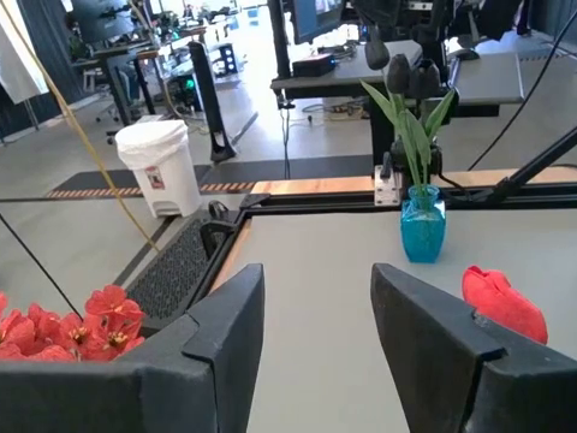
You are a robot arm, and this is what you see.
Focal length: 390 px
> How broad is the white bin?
Approximately 1.2 ft.
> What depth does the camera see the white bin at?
Approximately 7.6 ft.
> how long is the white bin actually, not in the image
Approximately 2.0 ft.
